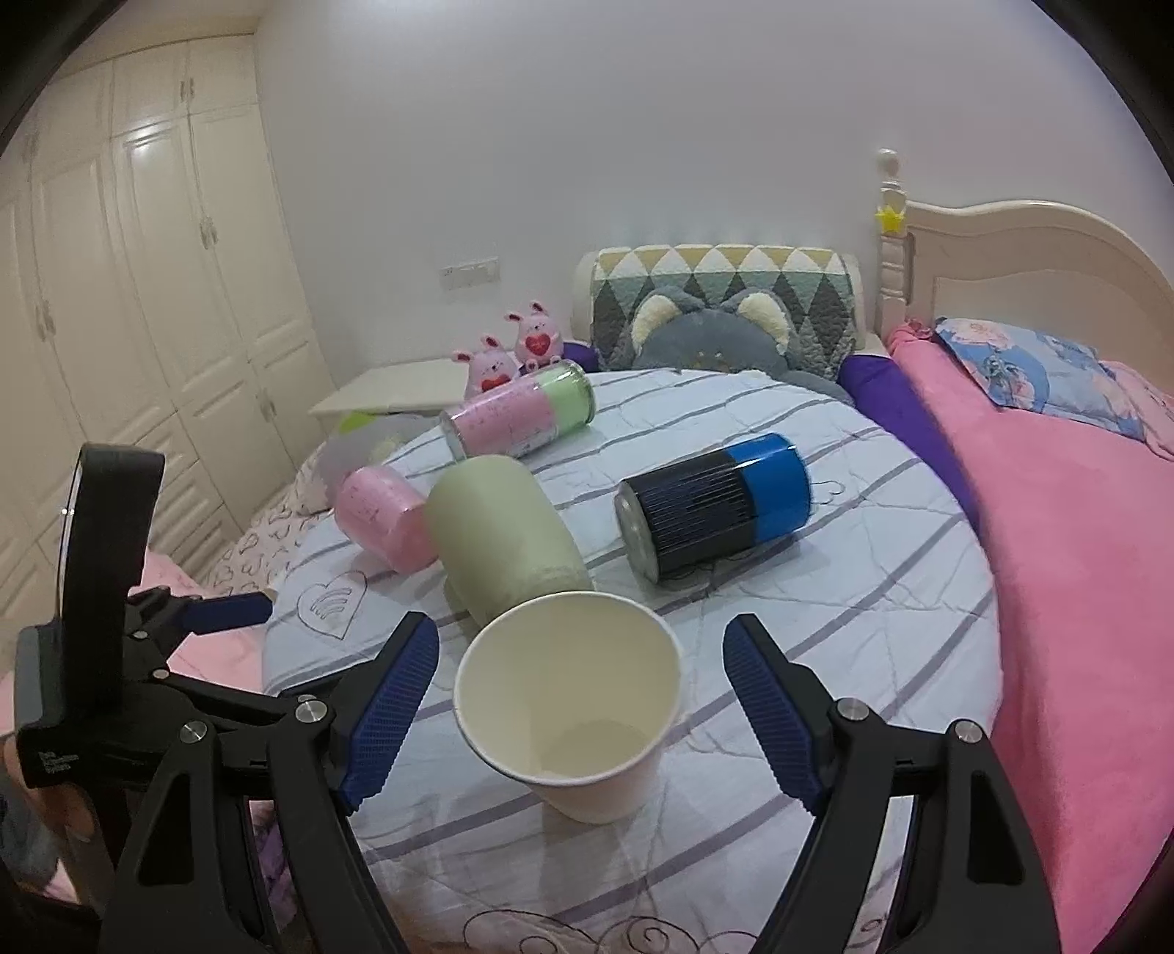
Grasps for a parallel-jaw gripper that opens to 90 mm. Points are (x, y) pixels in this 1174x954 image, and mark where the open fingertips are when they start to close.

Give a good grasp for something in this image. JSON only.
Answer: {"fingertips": [[494, 782], [693, 712]]}

